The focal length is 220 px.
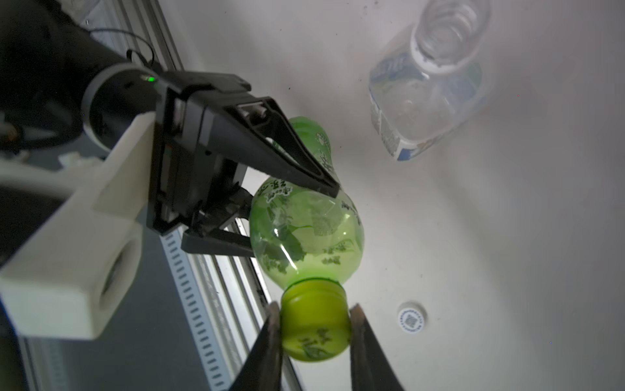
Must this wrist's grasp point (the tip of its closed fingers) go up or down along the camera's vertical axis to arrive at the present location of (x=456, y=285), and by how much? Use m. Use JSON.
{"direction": "down", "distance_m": 0.049}

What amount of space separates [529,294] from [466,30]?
277 mm

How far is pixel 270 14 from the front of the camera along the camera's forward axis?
1.099 feet

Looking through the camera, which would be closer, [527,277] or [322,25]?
[527,277]

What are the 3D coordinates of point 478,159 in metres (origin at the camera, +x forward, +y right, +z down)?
(0.254, 0.189, -0.037)

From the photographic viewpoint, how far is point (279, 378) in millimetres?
66

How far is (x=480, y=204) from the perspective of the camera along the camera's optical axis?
0.252m

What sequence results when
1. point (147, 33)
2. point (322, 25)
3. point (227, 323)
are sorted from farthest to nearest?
point (147, 33) → point (227, 323) → point (322, 25)

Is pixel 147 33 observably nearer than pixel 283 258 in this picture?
No

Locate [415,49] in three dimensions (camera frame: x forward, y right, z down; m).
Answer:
(0.100, 0.046, -0.062)

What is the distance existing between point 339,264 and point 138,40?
0.535 metres

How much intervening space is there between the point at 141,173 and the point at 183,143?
0.083ft

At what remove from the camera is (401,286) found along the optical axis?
0.273 meters

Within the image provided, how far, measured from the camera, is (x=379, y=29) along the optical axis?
0.289m

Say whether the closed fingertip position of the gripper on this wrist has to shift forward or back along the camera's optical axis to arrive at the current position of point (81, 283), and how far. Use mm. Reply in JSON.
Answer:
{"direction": "back", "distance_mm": 34}

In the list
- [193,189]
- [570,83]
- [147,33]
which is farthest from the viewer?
[147,33]

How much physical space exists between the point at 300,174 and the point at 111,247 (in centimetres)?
8.0

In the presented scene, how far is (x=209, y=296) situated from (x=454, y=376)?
34.9 cm

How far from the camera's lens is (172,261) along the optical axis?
0.375 m

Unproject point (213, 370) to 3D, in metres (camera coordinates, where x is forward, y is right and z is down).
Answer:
(0.346, -0.160, 0.260)

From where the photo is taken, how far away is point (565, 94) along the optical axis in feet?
0.763

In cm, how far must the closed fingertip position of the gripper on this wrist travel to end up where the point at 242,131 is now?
8.8

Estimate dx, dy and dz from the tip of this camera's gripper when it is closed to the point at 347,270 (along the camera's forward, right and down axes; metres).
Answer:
(0.014, 0.016, -0.016)

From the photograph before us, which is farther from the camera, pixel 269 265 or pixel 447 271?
pixel 447 271

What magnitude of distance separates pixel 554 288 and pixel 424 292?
12.7cm

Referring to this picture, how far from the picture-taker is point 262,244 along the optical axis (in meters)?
0.112

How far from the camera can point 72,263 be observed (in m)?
0.064
